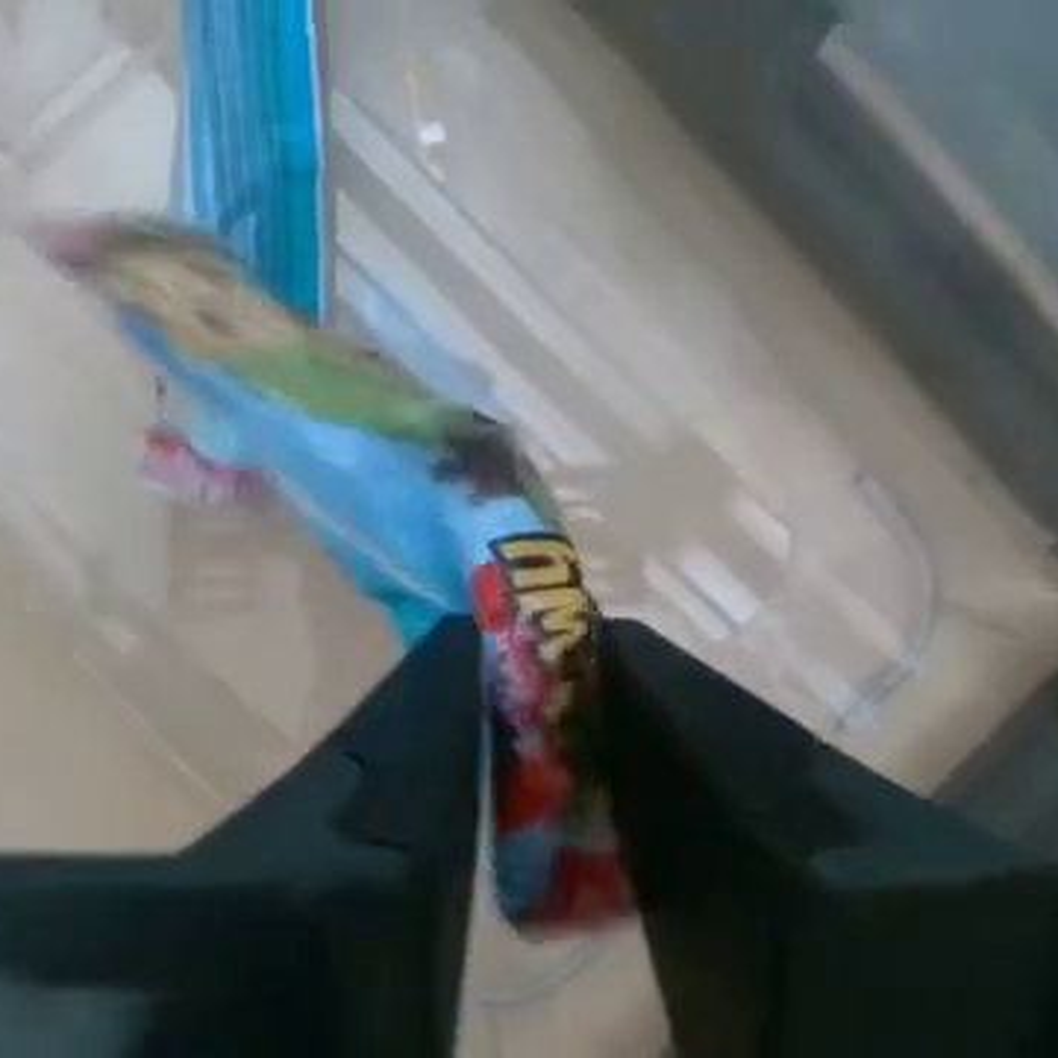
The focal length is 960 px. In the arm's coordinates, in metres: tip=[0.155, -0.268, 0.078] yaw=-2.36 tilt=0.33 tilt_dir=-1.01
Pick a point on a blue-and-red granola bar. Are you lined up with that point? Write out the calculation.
Blue-and-red granola bar: at (504, 662)
Where the gripper would land: (540, 688)
Offset right in the image ≈ -0.006 m
Offset up in the image ≈ 0.004 m
Image right, in the arm's axes = (cos(yaw), sin(yaw)) = (cos(-2.36), sin(-2.36)) = (-0.710, -0.704)
Image up, in the arm's axes = (-sin(yaw), cos(yaw)) = (0.704, -0.710)
Move = offset right · image right + offset up · image up = -0.006 · (-0.710, -0.704) + 0.004 · (0.704, -0.710) = (0.007, 0.001) m
New position = tip + move = (0.155, -0.268) + (0.007, 0.001) = (0.162, -0.267) m
Length of the move = √(0.007² + 0.001²) = 0.007 m
Lined up (within 0.02 m)? 0.007 < 0.02, so yes
